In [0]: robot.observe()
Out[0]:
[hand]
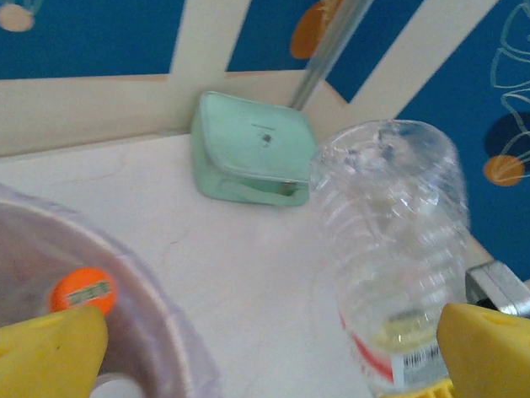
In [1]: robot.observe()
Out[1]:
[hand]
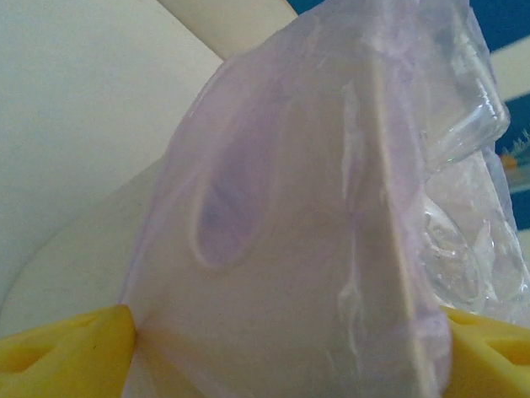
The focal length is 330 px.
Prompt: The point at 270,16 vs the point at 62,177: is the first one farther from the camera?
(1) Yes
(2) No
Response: (1) Yes

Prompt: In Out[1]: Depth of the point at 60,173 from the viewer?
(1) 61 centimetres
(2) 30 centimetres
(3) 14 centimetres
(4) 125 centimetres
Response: (2) 30 centimetres

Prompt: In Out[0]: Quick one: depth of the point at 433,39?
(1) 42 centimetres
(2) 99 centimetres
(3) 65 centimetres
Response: (3) 65 centimetres

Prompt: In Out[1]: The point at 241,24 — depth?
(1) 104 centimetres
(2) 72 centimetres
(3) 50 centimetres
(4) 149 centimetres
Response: (3) 50 centimetres

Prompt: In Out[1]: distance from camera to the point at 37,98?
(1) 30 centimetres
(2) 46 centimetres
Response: (1) 30 centimetres

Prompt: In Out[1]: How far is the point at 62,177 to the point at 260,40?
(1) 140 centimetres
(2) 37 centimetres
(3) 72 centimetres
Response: (2) 37 centimetres

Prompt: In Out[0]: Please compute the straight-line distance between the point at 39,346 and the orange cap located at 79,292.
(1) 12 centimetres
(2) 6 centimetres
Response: (1) 12 centimetres

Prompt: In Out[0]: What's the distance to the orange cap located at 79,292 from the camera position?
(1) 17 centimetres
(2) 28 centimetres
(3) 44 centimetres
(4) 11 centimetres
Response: (1) 17 centimetres

